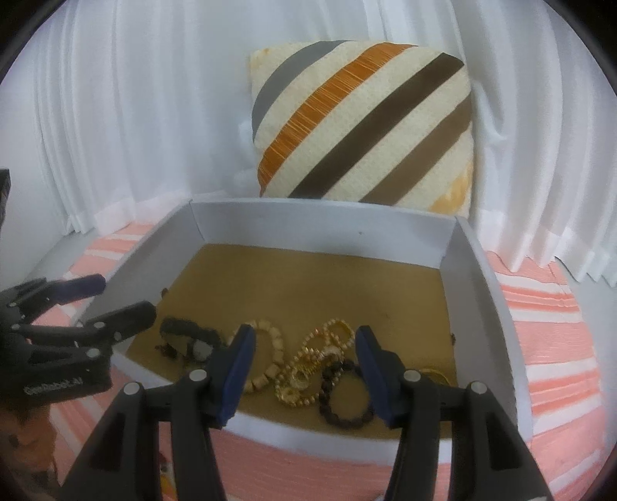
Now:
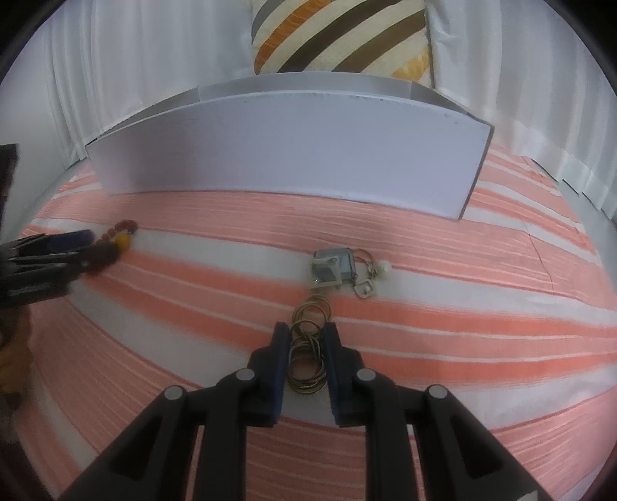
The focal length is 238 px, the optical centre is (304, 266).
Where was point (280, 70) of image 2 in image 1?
[291, 195]
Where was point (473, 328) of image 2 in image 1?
out of view
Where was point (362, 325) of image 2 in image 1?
out of view
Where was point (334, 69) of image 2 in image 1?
[361, 200]
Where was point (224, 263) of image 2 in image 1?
out of view
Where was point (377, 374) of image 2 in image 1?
on the gripper
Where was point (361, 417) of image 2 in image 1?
on the gripper
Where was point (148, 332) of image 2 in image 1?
out of view
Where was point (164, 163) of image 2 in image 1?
hidden
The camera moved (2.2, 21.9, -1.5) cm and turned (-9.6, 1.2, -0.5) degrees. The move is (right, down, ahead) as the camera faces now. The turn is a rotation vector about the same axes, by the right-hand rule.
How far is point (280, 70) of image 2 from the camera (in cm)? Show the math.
Match in image 1: (291, 195)
Lens distortion: too large to triangulate
Depth by eye ≈ 35.0 cm
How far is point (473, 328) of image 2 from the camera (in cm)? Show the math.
Match in image 1: out of view, so can't triangulate
Depth by eye ≈ 12.2 cm
